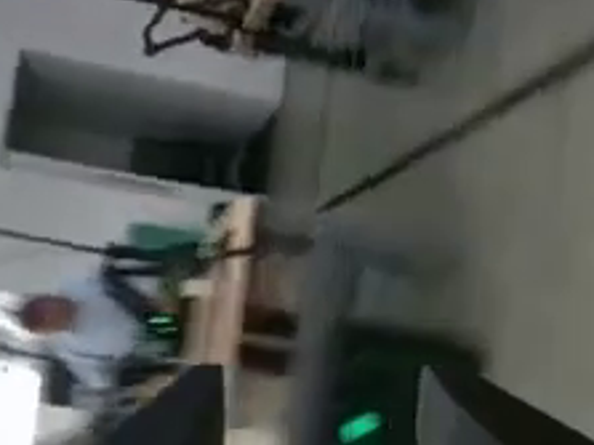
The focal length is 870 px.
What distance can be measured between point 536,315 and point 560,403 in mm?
304

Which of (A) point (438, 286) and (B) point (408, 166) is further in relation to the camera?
(B) point (408, 166)

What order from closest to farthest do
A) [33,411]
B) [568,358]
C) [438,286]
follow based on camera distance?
1. [568,358]
2. [438,286]
3. [33,411]

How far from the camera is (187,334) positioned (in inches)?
128.20

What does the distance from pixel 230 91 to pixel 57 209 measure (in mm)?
1160

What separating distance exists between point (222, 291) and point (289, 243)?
0.375m

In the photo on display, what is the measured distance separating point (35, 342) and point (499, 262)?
2.262 m

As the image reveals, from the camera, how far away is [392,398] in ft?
9.318

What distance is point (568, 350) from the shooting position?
7.761ft

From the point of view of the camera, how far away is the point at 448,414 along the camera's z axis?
0.093m

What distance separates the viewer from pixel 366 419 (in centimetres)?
282.5

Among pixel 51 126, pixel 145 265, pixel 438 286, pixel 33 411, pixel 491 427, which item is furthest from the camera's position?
pixel 51 126

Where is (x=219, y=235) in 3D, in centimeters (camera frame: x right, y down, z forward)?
(-27.7, 4.9, 303.2)

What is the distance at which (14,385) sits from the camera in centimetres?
399.4

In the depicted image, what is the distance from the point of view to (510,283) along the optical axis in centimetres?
276.4

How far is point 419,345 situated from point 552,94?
35.85 inches

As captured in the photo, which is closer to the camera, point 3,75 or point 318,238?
point 318,238

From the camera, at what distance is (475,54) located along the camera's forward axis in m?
3.415

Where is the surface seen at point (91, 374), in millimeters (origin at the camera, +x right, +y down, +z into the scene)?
(-903, 667, 3718)

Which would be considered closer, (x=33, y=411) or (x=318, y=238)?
(x=318, y=238)

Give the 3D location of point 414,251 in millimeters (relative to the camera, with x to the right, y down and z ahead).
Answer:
(448, 117, 3386)

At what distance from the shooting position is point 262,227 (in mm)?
2912

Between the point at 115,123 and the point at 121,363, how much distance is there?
145.5 cm
